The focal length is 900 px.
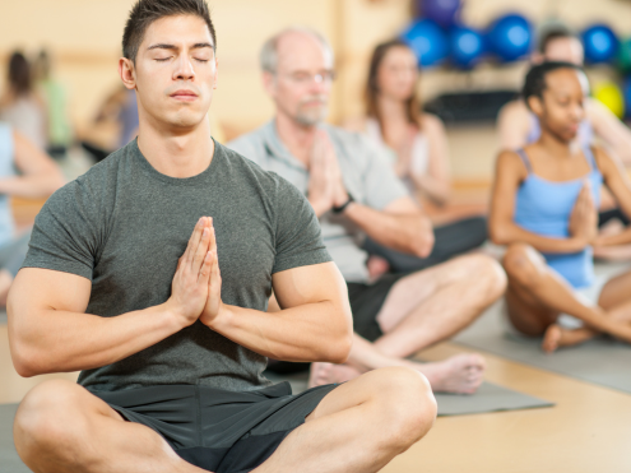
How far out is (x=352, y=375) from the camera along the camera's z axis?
7.99 feet

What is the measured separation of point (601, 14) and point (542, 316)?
5659 mm

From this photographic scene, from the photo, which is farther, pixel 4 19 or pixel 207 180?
pixel 4 19

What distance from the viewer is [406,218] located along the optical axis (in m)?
2.69

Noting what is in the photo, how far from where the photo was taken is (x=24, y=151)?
367 centimetres

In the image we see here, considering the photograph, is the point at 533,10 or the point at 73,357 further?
the point at 533,10

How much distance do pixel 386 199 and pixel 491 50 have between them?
4962 mm

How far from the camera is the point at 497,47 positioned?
7225mm

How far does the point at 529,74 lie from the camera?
3198mm

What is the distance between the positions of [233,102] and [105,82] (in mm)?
1073

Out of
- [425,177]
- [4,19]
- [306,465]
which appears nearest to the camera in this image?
[306,465]

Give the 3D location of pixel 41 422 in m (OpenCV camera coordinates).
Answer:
(-0.44, 0.30, 1.43)

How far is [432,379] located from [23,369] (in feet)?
3.97

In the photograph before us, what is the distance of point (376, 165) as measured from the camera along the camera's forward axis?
277cm

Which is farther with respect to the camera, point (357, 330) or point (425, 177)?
point (425, 177)

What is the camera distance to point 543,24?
6935mm

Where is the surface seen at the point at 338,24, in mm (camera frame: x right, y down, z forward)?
(195, -1802, 7638)

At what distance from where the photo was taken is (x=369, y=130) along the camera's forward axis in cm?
422

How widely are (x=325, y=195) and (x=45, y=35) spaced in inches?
205

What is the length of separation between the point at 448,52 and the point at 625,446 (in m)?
5.56

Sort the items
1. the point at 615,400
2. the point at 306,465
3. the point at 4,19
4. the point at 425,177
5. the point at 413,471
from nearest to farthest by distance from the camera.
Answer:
the point at 306,465, the point at 413,471, the point at 615,400, the point at 425,177, the point at 4,19

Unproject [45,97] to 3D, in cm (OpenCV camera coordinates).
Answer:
(-187, -96, 620)

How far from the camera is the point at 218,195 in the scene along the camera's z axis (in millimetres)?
1653
